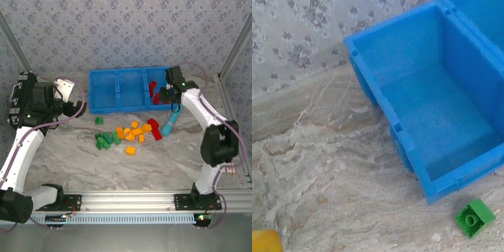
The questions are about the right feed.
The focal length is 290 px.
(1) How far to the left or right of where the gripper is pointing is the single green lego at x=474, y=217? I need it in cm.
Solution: The lateral move that lines the hand up with the single green lego at x=474, y=217 is 6.4 centimetres right.
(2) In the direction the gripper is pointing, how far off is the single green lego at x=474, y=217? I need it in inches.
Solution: The forward distance from the fingertips along the gripper's pointing direction to the single green lego at x=474, y=217 is 7.8 inches.
